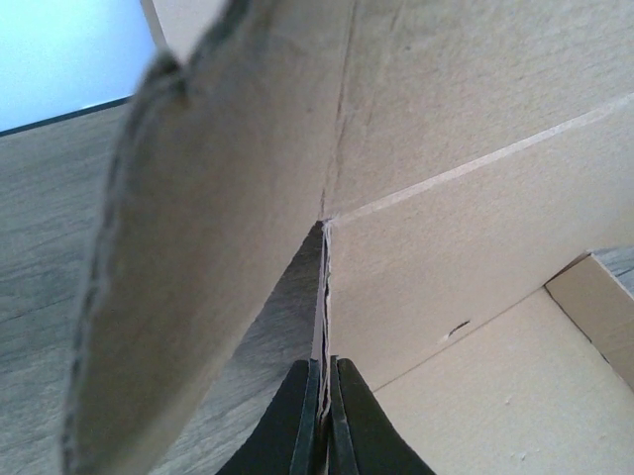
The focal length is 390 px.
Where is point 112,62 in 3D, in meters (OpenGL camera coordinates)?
(-0.244, 0.209, -0.449)

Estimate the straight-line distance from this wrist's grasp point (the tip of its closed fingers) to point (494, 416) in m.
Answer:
0.256

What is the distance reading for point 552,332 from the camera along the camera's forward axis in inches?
13.04

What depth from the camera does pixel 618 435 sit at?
293 millimetres

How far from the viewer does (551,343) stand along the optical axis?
1.071ft

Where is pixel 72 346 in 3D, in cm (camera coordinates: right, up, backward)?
(-21.4, -9.2, -33.1)

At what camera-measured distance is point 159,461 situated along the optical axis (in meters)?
0.292

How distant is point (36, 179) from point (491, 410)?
1.621ft

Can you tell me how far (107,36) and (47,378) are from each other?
14.05 inches

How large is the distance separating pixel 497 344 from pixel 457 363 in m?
0.042

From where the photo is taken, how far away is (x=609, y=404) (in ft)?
0.998

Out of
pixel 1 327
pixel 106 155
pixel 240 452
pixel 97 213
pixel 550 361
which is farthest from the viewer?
pixel 106 155

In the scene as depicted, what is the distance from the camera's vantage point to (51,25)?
39.4cm

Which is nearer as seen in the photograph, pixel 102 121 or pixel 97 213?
pixel 97 213

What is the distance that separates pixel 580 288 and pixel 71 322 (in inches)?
17.39

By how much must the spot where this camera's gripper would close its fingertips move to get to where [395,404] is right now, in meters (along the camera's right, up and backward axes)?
(0.055, -0.086, -0.191)

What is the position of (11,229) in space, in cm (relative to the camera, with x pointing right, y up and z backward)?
(-31.2, 1.2, -38.6)

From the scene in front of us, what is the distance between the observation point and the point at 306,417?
6.7cm

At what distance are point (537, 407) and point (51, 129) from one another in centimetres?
56.7

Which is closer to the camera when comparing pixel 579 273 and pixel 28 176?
pixel 579 273

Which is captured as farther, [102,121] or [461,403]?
[102,121]

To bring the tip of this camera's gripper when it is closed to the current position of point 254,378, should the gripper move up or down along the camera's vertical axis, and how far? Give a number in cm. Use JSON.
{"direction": "down", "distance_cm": 7.9}

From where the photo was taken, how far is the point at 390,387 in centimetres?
29.2

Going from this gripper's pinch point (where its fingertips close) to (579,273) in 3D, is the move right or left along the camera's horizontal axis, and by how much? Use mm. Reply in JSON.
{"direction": "right", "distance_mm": 215}

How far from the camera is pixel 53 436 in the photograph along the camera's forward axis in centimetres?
30.0

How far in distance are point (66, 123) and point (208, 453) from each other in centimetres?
39.9

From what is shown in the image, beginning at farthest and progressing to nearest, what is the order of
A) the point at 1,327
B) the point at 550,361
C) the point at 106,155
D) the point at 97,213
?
1. the point at 106,155
2. the point at 97,213
3. the point at 1,327
4. the point at 550,361
